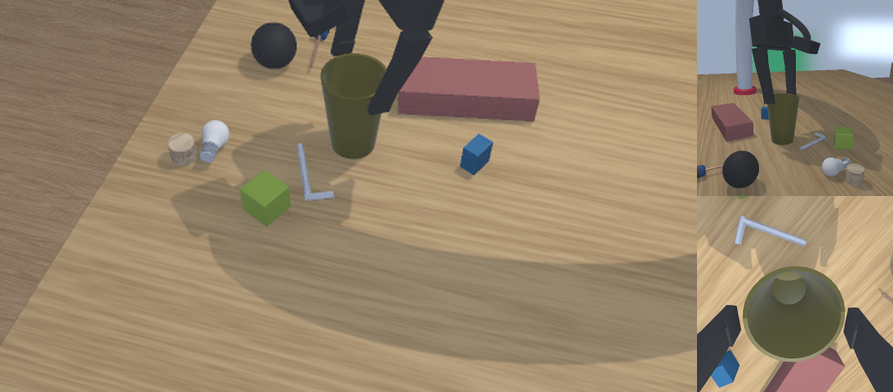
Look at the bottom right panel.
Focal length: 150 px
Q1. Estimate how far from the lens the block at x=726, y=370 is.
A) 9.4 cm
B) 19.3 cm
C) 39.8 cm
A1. B) 19.3 cm

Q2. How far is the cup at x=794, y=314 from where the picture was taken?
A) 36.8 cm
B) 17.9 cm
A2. B) 17.9 cm

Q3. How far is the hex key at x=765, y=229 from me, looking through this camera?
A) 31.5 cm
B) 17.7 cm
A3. B) 17.7 cm

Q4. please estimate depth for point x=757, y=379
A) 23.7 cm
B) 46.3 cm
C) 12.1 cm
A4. A) 23.7 cm

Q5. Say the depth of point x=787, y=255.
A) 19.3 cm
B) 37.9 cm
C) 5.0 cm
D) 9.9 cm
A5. A) 19.3 cm

